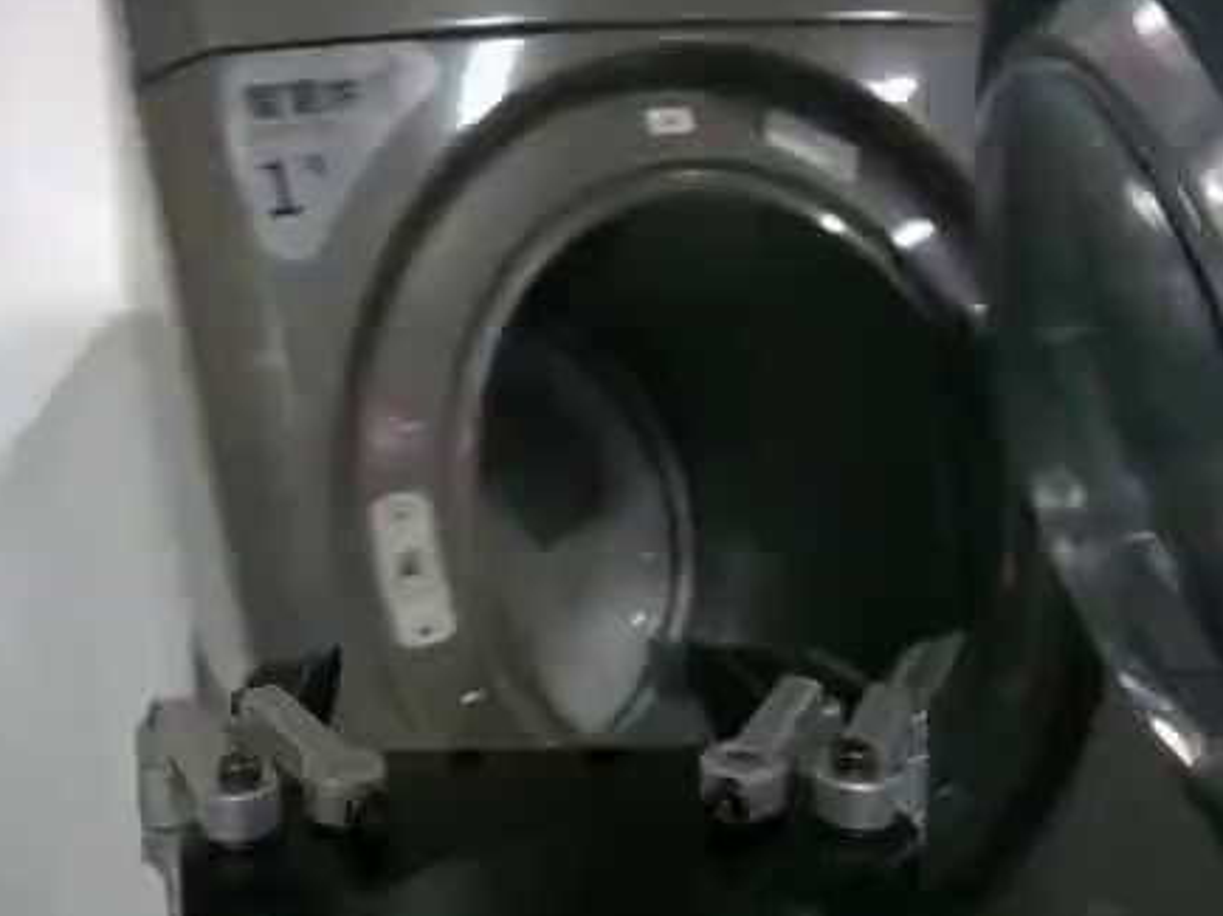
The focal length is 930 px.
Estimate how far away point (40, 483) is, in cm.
120.4
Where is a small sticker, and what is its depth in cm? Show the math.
Position in the image: (407, 553)
Opposite edges: (395, 495), (427, 647)
Size in the image = sqrt((427 - 395)**2 + (647 - 495)**2) = 155 px
Real size ~ 8.4 cm
Distance from the camera = focal length * real size / size in the image = 930 * 8.4 / 155 = 50.4 cm
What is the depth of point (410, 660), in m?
0.498
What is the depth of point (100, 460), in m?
1.237
